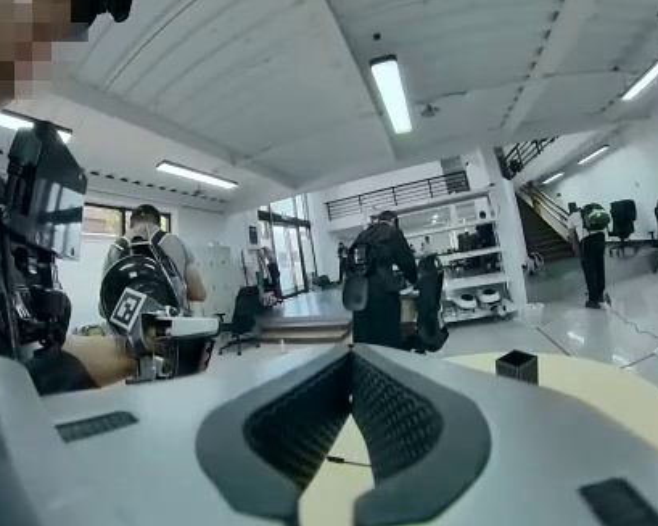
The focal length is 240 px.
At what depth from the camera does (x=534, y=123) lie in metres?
2.67

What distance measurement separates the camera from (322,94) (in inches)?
79.92

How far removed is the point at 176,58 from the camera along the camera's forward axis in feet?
4.25

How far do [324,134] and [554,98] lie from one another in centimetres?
324.8

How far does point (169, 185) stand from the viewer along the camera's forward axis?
145.91 inches

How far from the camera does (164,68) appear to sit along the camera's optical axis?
135.4cm

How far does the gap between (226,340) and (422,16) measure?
5084 millimetres

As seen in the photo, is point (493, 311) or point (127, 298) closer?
point (127, 298)

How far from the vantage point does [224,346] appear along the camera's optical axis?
3.92 m

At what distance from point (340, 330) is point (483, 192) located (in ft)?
10.14

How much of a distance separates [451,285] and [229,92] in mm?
3504

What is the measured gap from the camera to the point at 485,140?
3.06 metres

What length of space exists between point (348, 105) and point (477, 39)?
143.2 centimetres

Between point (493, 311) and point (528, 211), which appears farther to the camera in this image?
point (528, 211)

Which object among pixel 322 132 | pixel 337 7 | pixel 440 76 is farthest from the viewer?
pixel 322 132

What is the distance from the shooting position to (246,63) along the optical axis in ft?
4.94

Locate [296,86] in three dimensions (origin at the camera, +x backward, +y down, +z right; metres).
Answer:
(-1.871, -1.610, -0.328)

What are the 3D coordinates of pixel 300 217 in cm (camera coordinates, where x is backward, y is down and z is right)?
(-552.1, -102.5, -67.7)

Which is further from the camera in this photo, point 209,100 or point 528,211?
point 528,211

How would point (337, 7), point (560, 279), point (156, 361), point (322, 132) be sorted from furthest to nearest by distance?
1. point (560, 279)
2. point (322, 132)
3. point (337, 7)
4. point (156, 361)

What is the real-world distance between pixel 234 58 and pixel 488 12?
204.0cm

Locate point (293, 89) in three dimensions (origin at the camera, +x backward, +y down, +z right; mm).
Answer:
(-1914, -1607, -363)

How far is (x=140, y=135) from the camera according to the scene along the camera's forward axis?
2068mm
